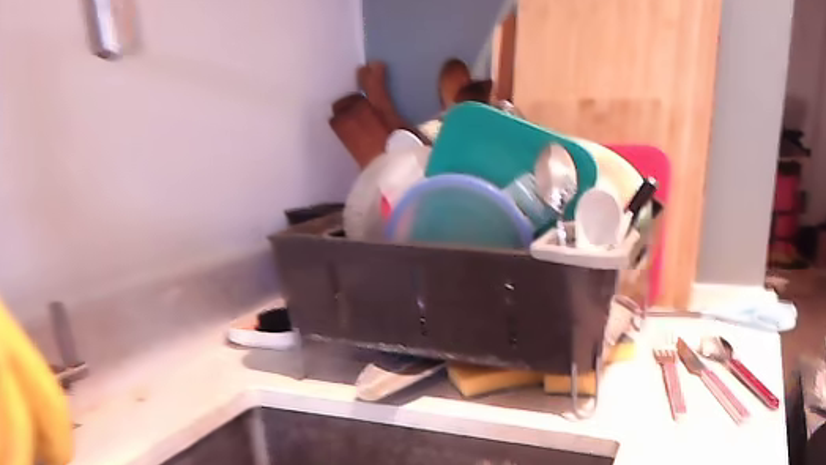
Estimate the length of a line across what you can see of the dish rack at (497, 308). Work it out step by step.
Physical size ≈ 32.8 cm
Edge pixels: (277, 263), (603, 341)
Size in pixels = √((603 - 277)² + (341 - 263)²) = 335 px
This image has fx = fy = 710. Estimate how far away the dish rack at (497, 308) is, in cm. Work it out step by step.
Depth = focal length · physical size / size in pixels = 710 · 32.8 / 335 = 69.5 cm
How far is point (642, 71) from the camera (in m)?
0.953
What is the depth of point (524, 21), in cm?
101.7
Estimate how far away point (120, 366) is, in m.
0.742
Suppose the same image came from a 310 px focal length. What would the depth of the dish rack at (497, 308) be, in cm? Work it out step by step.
Depth = focal length · physical size / size in pixels = 310 · 32.8 / 335 = 30.4 cm
